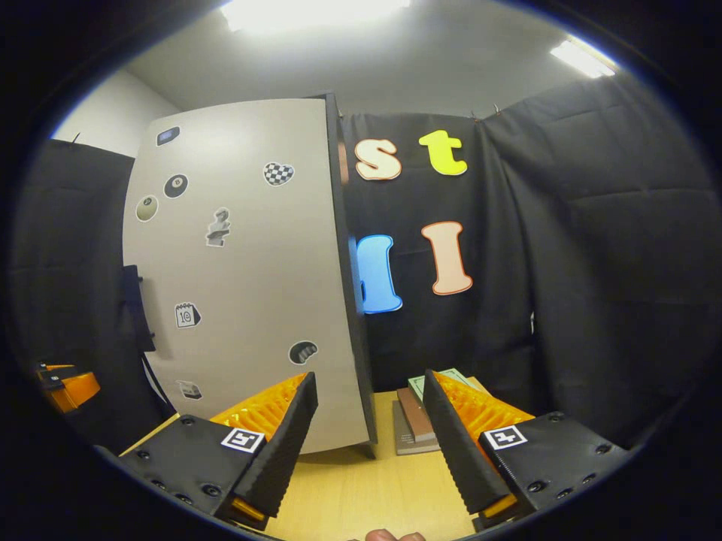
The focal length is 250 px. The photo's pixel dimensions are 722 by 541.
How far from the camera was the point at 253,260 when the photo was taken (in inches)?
12.96

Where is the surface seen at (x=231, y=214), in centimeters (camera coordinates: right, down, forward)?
(-19.7, -9.7, 31.8)

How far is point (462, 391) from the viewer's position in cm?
10.3

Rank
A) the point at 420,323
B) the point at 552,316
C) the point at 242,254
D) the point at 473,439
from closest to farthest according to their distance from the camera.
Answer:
the point at 473,439, the point at 242,254, the point at 552,316, the point at 420,323

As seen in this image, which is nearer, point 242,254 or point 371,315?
point 242,254

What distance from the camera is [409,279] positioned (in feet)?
2.914

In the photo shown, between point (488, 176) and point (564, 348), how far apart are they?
0.839 meters

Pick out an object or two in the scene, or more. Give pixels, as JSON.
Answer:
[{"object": "handle", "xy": [137, 308]}]

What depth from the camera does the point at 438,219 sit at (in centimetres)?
91.0

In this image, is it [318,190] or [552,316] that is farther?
[552,316]

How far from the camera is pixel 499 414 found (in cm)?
7.6

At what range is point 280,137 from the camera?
337 mm

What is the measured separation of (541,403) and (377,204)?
1100mm

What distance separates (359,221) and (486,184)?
0.588m

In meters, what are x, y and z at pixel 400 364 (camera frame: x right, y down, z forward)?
(0.154, 0.421, 0.870)

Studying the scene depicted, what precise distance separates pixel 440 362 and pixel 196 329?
87.4 cm

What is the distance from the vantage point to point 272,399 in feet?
0.336

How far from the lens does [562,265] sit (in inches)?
23.83
